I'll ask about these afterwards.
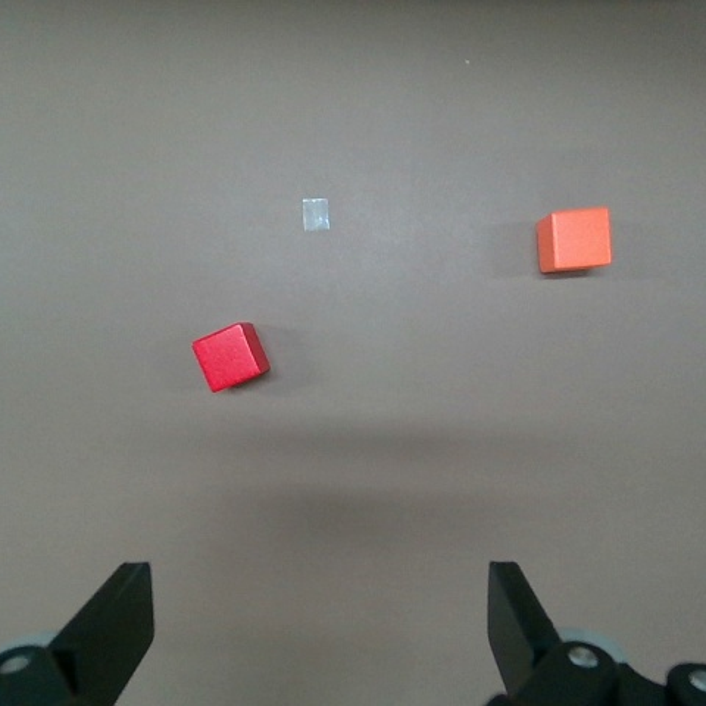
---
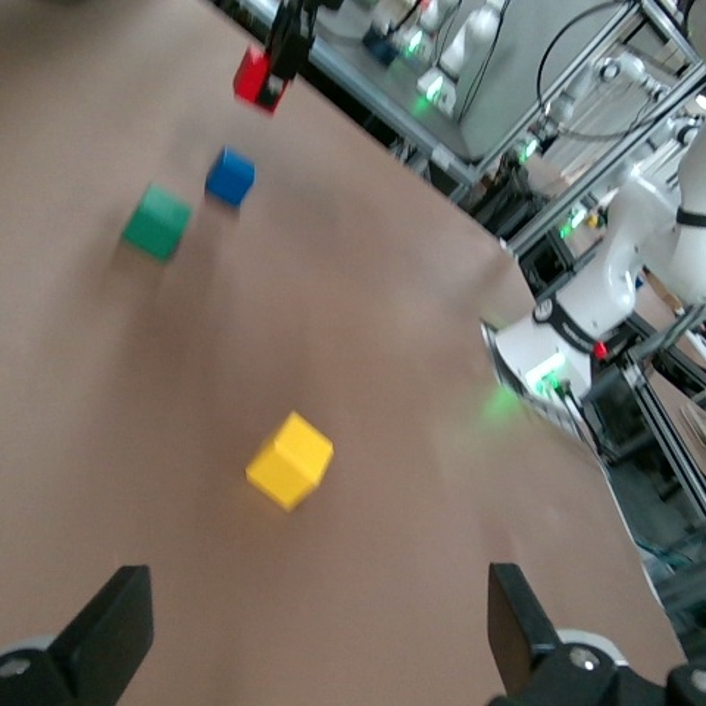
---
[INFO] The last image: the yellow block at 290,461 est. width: 2.9 in
